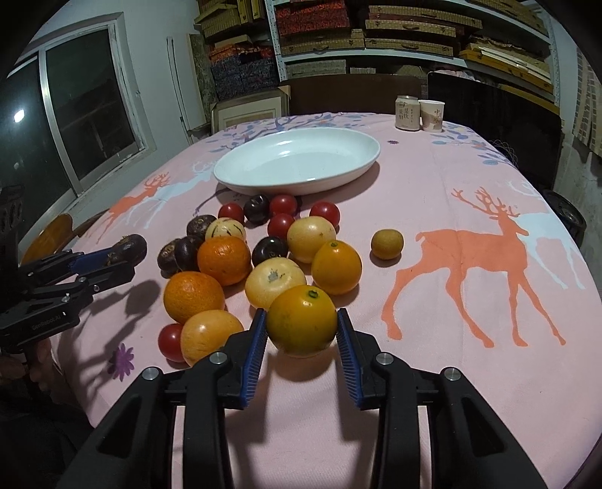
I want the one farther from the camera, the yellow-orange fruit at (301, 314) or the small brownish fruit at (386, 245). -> the small brownish fruit
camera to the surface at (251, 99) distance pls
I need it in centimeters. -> 131.5 centimeters
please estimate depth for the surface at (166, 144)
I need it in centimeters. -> 125.5 centimeters
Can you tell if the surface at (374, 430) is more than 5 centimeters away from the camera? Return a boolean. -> true
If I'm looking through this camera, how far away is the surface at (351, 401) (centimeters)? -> 11.2 centimeters
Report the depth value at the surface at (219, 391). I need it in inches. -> 2.4 inches
